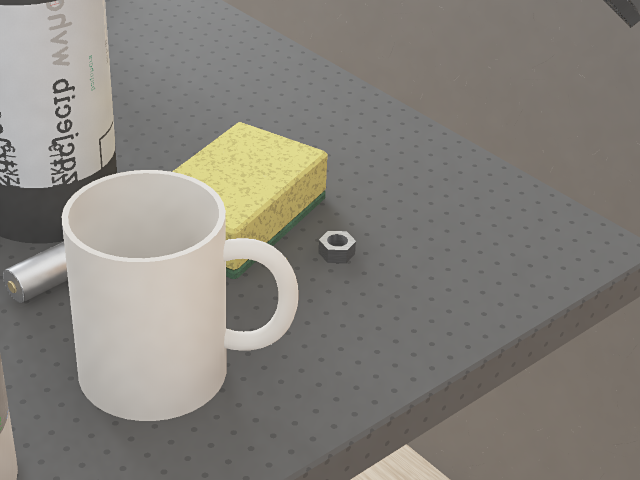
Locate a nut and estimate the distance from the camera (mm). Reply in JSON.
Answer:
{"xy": [337, 247], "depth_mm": 713}

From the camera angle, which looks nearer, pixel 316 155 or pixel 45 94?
pixel 45 94

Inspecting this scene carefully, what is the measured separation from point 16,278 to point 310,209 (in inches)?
7.55

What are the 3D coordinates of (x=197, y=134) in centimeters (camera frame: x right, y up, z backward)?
(-8.5, 7.3, -83.2)

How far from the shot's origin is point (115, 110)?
85.4 cm

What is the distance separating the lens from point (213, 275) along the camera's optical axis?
57.6 cm

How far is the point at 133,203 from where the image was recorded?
615 mm

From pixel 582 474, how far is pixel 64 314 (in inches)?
35.96

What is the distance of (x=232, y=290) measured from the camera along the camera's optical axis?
69.3cm

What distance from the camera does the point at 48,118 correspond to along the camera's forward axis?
2.213ft

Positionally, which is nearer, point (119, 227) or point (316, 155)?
point (119, 227)

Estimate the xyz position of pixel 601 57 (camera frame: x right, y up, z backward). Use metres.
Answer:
(0.276, 0.179, -1.175)

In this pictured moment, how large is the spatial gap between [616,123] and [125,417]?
73.5 cm

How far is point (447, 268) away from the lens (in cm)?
71.8

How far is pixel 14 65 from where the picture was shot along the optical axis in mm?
652

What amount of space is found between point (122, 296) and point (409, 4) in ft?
2.866

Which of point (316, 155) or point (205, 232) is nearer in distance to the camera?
point (205, 232)

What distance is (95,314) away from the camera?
571mm
